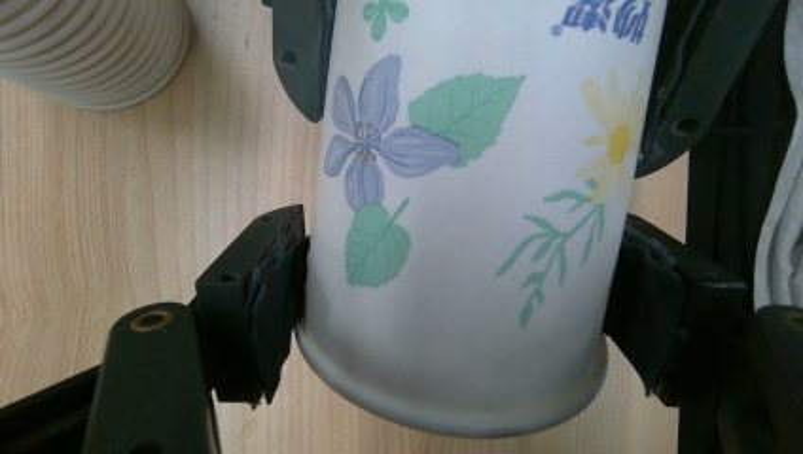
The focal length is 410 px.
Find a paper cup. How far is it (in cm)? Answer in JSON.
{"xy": [489, 91], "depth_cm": 5.1}
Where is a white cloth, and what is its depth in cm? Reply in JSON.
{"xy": [779, 269], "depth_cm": 19.2}
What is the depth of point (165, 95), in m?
0.18
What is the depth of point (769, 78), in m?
0.20
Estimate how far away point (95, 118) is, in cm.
17.4
